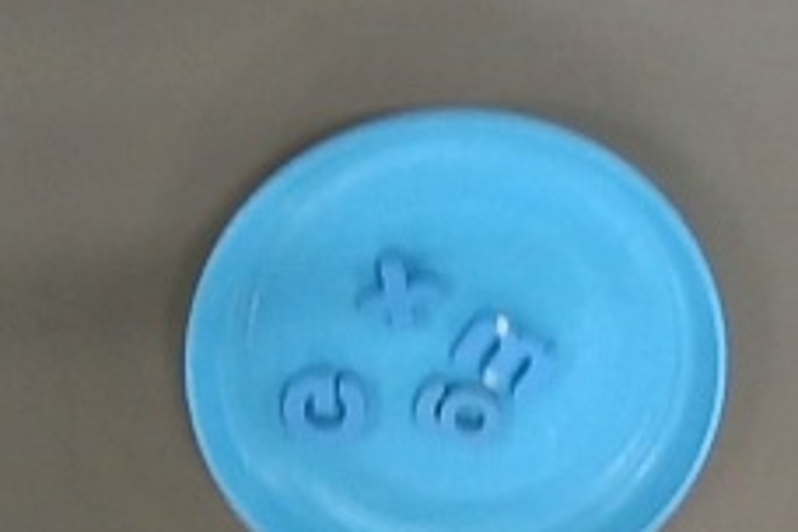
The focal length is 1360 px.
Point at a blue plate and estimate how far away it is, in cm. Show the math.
Pixel: (453, 330)
Opposite edges: (187, 362), (726, 362)
Apparent size = 726 − 187 = 539 px
True size ≈ 19.6 cm
Depth = focal length × true size / apparent size = 1360 × 19.6 / 539 = 49.5 cm
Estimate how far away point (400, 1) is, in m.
0.476
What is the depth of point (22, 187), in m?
0.488
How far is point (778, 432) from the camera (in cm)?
53.7
